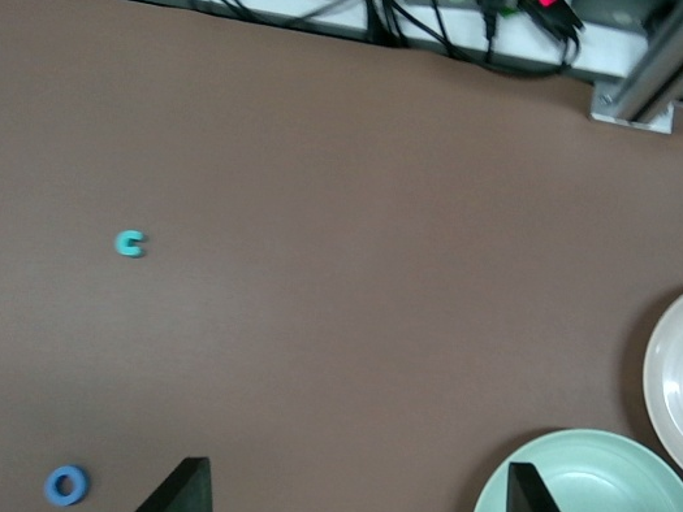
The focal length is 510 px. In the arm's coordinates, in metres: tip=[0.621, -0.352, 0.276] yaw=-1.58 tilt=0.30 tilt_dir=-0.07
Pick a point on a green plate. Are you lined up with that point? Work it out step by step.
Green plate: at (605, 481)
Going straight down, the gripper lands at: (376, 436)
Offset right in the image ≈ 0.193 m
Offset up in the image ≈ -0.041 m
Image right, in the arm's axes = (cos(yaw), sin(yaw)) = (cos(-1.58), sin(-1.58)) = (-0.009, -1.000)
Image up, in the arm's axes = (-sin(yaw), cos(yaw)) = (1.000, -0.009)
Move = offset right * image right + offset up * image up = 0.193 * (-0.009, -1.000) + (-0.041) * (1.000, -0.009) = (-0.043, -0.193) m
Target = tip + move = (0.621, -0.352) + (-0.043, -0.193) = (0.578, -0.545) m
Distance to move = sqrt((-0.043)^2 + (-0.193)^2) = 0.198 m
Lined up (within 0.02 m)? 0.198 >= 0.02, so no
